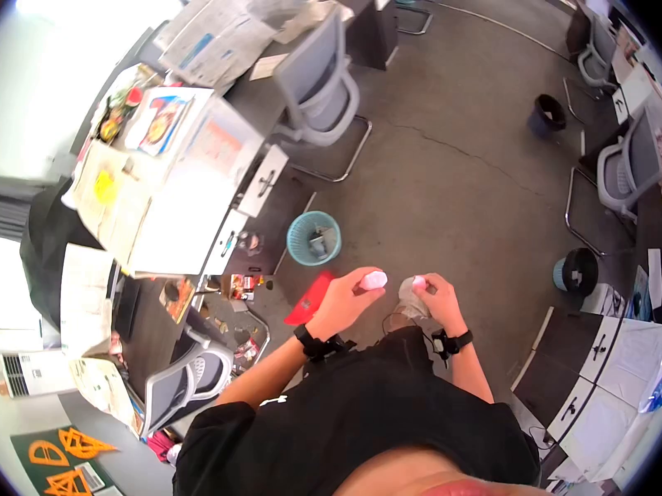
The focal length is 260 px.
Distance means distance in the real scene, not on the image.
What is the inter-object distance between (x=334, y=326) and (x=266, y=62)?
119.8 centimetres

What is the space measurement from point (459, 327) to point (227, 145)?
2.774 feet

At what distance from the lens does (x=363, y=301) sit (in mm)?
426

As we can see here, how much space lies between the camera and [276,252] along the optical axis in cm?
136.4

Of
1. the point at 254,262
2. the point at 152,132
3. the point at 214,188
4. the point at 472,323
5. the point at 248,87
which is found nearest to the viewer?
the point at 152,132

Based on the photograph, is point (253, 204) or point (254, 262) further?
point (254, 262)

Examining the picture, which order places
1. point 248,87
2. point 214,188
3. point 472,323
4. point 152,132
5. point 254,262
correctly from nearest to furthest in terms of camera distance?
1. point 152,132
2. point 214,188
3. point 248,87
4. point 254,262
5. point 472,323

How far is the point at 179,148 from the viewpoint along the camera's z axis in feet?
1.939

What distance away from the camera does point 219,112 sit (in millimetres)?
645

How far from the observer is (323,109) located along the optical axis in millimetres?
1061

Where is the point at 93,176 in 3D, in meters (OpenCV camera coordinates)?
(-0.888, -0.269, 0.609)

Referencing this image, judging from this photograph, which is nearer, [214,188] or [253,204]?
[214,188]

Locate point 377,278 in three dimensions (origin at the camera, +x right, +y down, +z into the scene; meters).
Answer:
(0.080, 0.053, 0.435)

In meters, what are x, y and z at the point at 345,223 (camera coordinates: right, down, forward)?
(0.091, -0.154, 1.606)

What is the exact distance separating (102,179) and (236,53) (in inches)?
33.25

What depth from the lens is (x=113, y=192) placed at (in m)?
0.611

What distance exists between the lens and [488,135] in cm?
138.7

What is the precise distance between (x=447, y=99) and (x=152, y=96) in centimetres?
177.2

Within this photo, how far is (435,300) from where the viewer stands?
0.502 meters

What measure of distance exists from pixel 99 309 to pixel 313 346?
118.7 cm

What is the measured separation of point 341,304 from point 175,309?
86.6 cm

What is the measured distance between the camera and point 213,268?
3.311 ft
